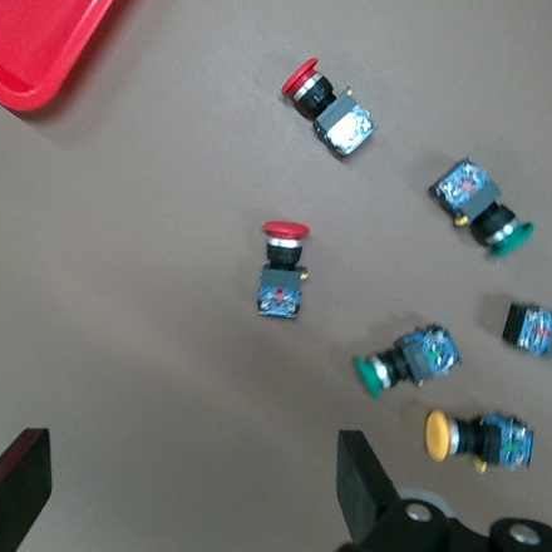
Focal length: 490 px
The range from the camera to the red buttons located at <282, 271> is forty centimetres.
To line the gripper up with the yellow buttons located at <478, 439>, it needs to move twenty-two centimetres right.
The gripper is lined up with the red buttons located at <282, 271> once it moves six centimetres right and three centimetres up.
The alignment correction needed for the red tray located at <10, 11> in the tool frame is eighteen centimetres left and twenty-six centimetres up.
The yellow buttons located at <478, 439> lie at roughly forty centimetres from the camera.
